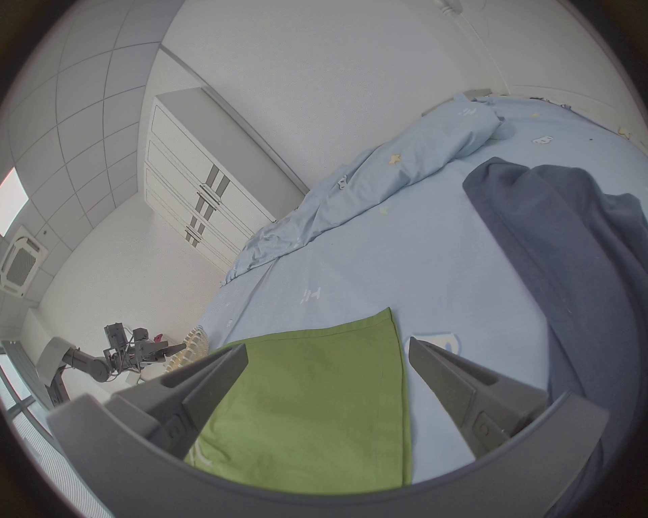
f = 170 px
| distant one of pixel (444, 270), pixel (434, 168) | pixel (434, 168) |
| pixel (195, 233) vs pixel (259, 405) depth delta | 160 cm |
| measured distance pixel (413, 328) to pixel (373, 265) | 12 cm |
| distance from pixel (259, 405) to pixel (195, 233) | 221 cm |
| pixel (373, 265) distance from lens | 27 cm |
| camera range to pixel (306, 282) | 37 cm |
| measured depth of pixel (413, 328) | 16 cm |
